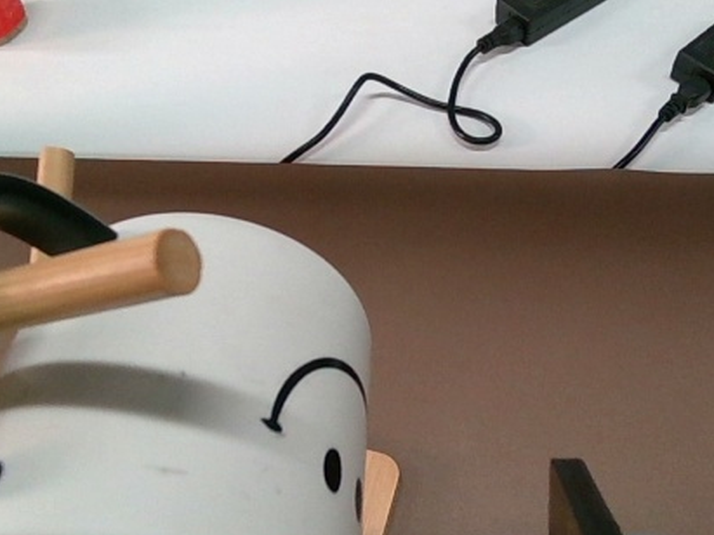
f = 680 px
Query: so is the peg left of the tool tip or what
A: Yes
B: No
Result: A
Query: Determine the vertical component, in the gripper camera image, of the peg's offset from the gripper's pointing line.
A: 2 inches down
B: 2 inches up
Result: B
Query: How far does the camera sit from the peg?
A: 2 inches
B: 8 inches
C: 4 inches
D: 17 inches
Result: C
